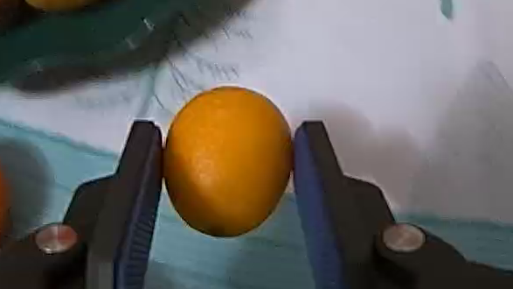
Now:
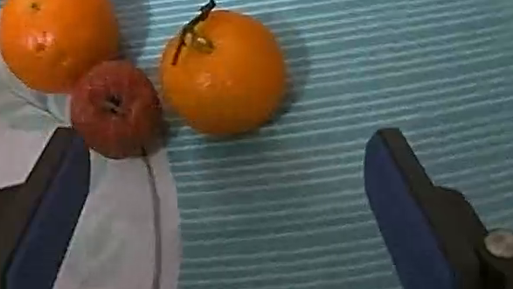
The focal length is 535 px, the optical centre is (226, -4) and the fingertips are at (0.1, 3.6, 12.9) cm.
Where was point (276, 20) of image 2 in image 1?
[162, 274]
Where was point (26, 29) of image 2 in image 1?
out of view
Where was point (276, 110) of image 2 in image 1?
out of view
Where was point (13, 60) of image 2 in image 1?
out of view
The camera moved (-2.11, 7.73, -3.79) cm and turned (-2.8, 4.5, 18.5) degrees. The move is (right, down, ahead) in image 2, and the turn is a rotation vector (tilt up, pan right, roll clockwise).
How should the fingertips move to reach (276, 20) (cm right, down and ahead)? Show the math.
Match in image 1: (162, 274)
Lens distortion: too large to triangulate
Estimated depth ≈ 19.8 cm
Right of the camera = (x - centre x) × depth / focal length = (276 - 226) × 19.8 / 535 = 1.9 cm
Down from the camera = (y - centre y) × depth / focal length = (20 - (-4)) × 19.8 / 535 = 0.9 cm
Offset = (right, down, depth) - fingertips = (1.9, 0.9, 19.8) - (0.1, 3.6, 12.9) = (1.8, -2.7, 6.9) cm
Would closing now pinch that exact spot? no
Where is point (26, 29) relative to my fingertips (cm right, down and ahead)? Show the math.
Match in image 1: out of view, so can't triangulate
Estimated depth ≈ 17.4 cm
Right of the camera ≈ -6.9 cm
Down from the camera ≈ 1.1 cm
Offset = (right, down, depth) - fingertips = (-6.9, 1.1, 17.4) - (0.1, 3.6, 12.9) = (-7.0, -2.5, 4.5) cm
Would closing now pinch that exact spot? no
